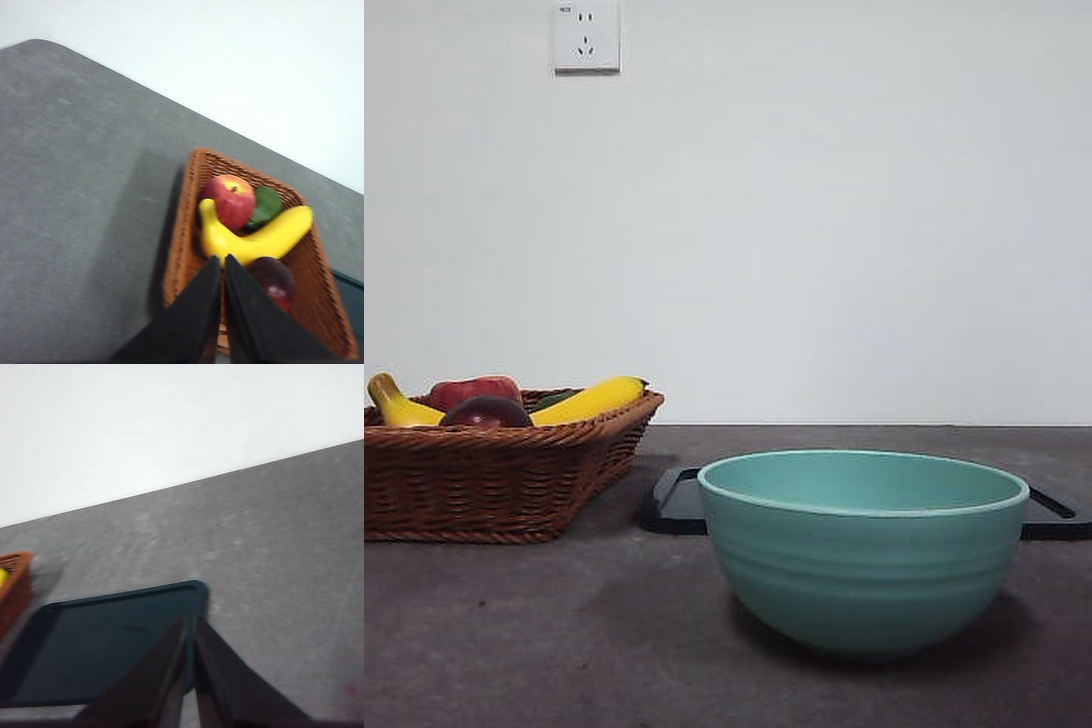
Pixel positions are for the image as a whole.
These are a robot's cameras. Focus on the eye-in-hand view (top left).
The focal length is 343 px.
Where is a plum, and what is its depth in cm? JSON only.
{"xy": [274, 281], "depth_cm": 33.3}
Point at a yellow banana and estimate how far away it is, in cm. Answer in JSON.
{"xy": [256, 239], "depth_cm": 39.9}
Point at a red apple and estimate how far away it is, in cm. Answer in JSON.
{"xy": [230, 200], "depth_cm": 39.8}
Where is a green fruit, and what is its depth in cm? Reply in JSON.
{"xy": [266, 206], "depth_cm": 46.0}
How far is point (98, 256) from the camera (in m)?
0.341
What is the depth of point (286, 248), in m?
0.415
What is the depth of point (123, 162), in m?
0.483
